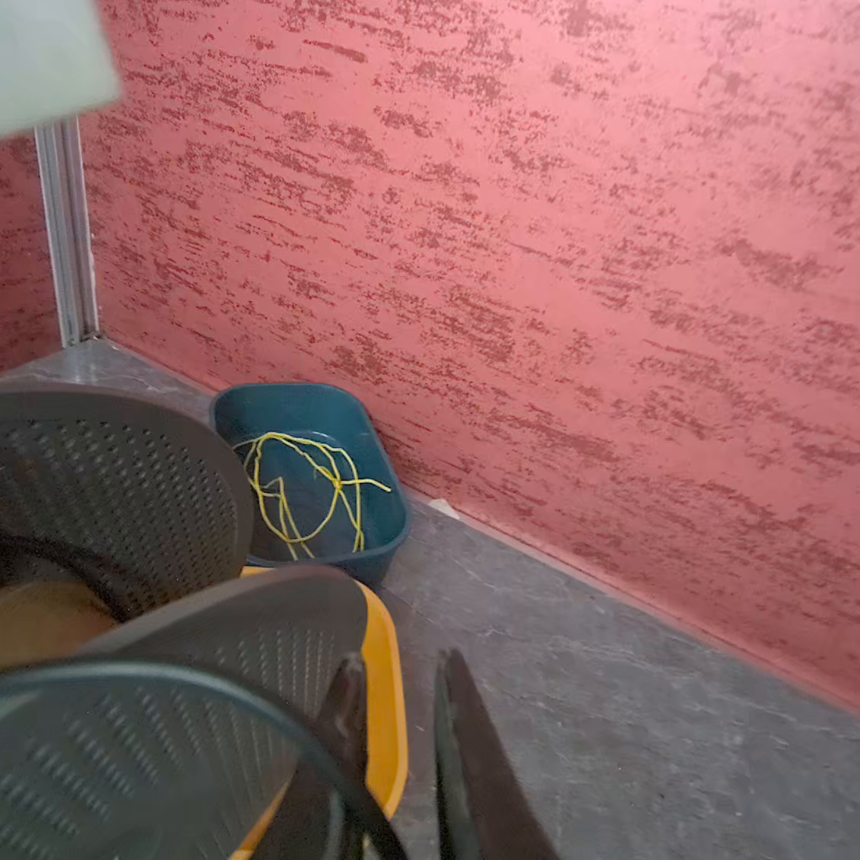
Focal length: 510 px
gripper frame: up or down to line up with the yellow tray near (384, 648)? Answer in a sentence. To aim directly at the yellow tray near (384, 648), the end effector must shift, in its own frame, down.
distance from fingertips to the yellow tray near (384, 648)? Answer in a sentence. Measured at the fingertips, my distance to the yellow tray near (384, 648) is 29.1 centimeters.
